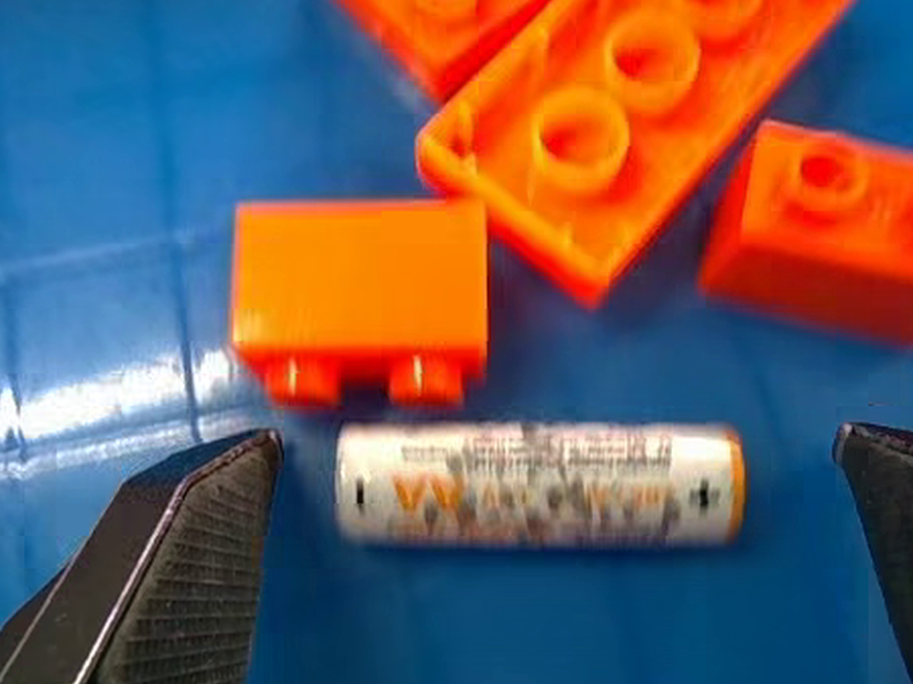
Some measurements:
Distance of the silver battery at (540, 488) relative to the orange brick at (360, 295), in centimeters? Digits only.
3.1
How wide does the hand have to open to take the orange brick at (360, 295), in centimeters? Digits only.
3.0
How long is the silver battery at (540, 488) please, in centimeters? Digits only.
4.9
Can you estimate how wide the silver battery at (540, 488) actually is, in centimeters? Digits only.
1.5
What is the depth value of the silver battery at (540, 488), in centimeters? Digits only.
9.5
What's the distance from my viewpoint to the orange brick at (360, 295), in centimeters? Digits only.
9.4
